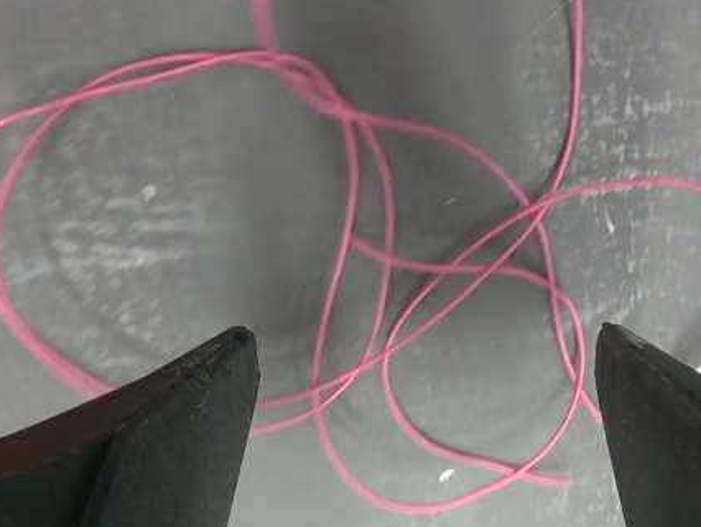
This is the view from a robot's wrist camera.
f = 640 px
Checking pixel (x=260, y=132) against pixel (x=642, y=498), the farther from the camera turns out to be pixel (x=260, y=132).
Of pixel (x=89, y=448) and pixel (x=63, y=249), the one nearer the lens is pixel (x=89, y=448).
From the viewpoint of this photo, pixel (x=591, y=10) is 13.3 centimetres away.
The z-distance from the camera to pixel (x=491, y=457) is 17.5 centimetres.
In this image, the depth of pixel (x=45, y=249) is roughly 15.2 centimetres.
